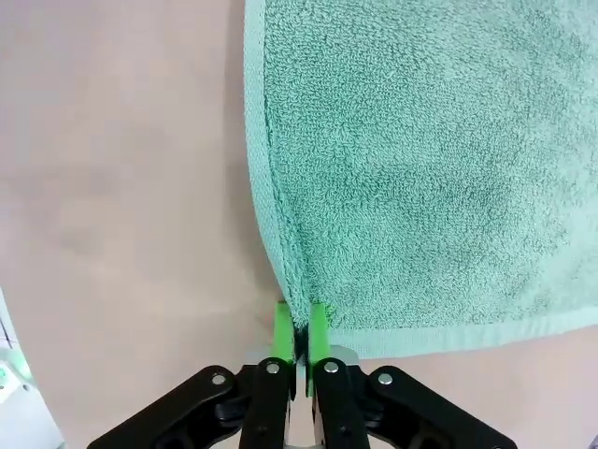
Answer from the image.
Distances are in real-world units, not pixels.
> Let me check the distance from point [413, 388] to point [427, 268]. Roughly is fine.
69 mm
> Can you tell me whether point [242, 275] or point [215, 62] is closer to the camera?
point [215, 62]
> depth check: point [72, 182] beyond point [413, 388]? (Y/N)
Y
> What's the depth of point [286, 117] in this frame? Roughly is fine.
127 mm
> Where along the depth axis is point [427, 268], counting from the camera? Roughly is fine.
146 mm
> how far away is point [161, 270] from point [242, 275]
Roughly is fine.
39 mm
